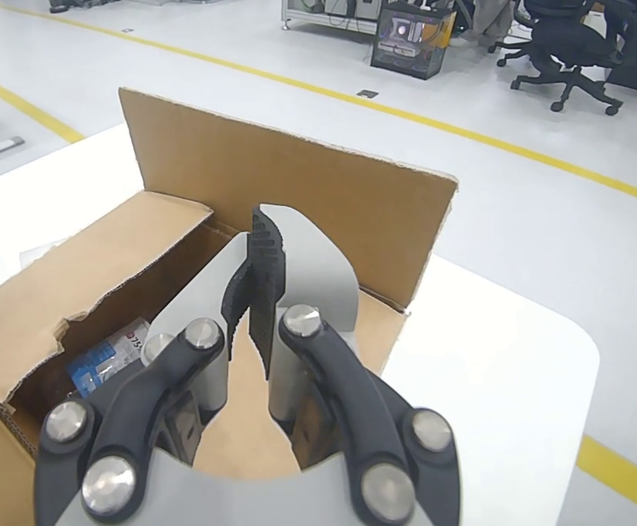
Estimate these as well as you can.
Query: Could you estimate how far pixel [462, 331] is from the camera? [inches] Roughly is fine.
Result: 20 inches.
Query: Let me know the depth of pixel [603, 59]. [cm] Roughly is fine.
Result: 256 centimeters.
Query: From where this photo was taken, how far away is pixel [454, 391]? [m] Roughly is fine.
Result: 0.45 meters.
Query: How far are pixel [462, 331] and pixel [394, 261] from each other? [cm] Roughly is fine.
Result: 27 centimeters.
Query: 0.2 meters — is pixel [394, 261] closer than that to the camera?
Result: No.
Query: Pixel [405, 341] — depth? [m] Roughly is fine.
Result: 0.49 meters.
